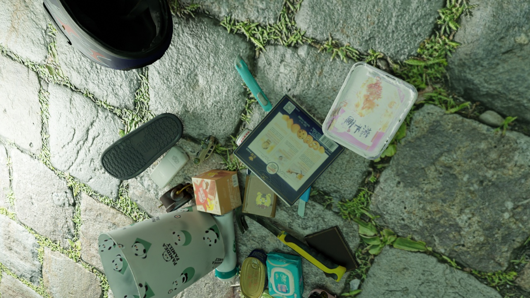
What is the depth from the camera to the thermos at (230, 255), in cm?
106.1
